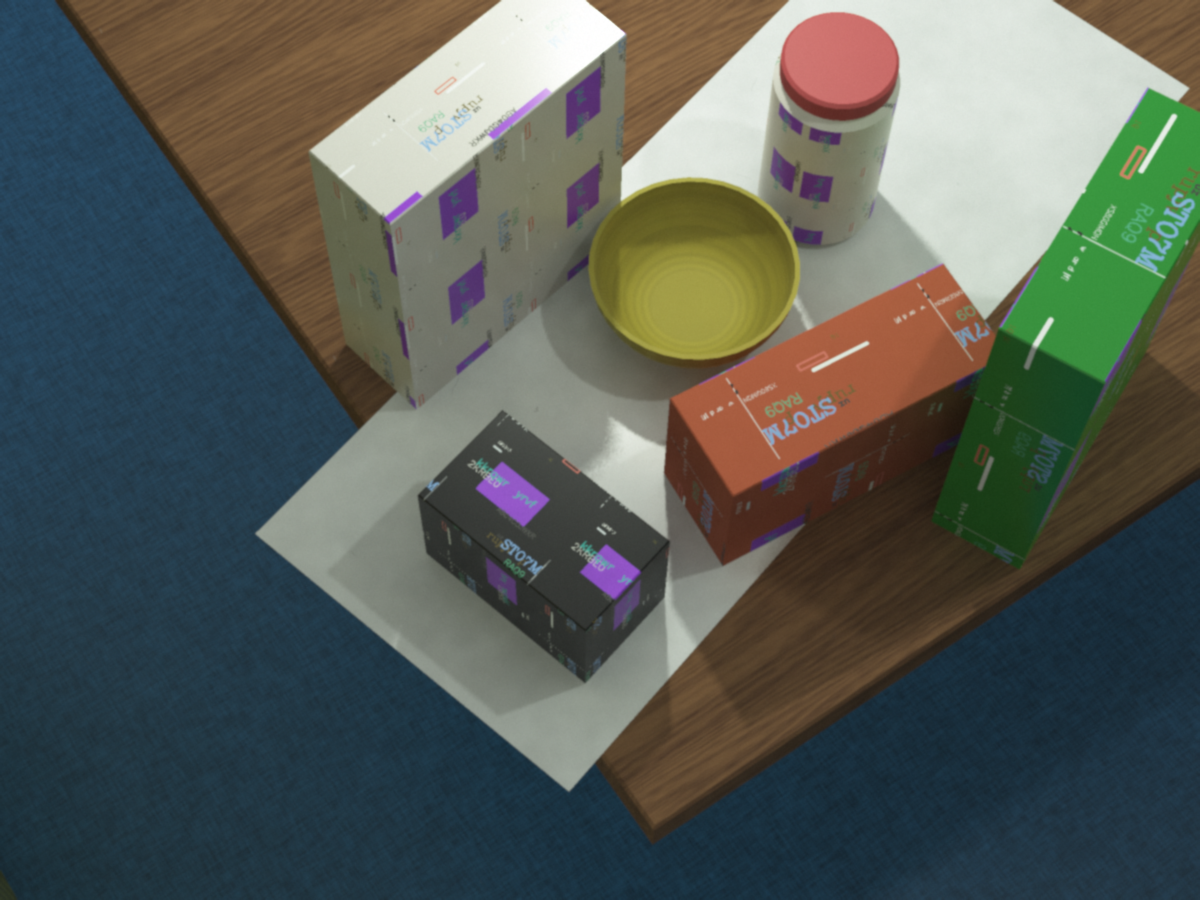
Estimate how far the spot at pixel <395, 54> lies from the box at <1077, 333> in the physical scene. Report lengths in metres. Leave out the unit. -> 0.53
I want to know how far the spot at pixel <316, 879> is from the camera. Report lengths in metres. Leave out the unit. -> 2.08
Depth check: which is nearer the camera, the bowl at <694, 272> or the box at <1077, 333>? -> box
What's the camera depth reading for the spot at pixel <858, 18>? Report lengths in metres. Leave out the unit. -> 1.22
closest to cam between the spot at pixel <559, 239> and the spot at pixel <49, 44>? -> spot at pixel <559, 239>
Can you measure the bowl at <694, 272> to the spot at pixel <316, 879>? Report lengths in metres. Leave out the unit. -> 0.98
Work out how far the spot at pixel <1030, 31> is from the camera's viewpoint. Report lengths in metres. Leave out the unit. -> 1.39
